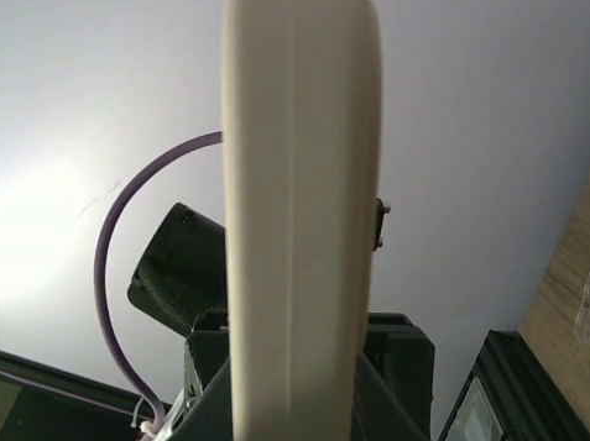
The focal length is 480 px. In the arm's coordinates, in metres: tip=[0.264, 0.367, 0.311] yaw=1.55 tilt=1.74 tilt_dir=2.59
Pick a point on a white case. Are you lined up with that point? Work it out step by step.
White case: pixel (295, 208)
Where the gripper would land if lowered vertically: right of the image
Offset right in the image ≈ 0.025 m (as if seen from straight overhead; perspective puts the point's pixel left of the landing spot)
Offset up in the image ≈ -0.051 m
Image right, in the arm's axes = (cos(yaw), sin(yaw)) = (cos(1.55), sin(1.55)) = (0.021, 1.000)
Image up, in the arm's axes = (-sin(yaw), cos(yaw)) = (-1.000, 0.021)
Move = offset right × image right + offset up × image up = 0.025 × (0.021, 1.000) + (-0.051) × (-1.000, 0.021) = (0.052, 0.024) m
New position = tip + move = (0.264, 0.367) + (0.052, 0.024) = (0.316, 0.391) m
Distance to move = √(0.052² + 0.024²) = 0.057 m
Lined up (within 0.02 m)? 0.057 ≥ 0.02, so no
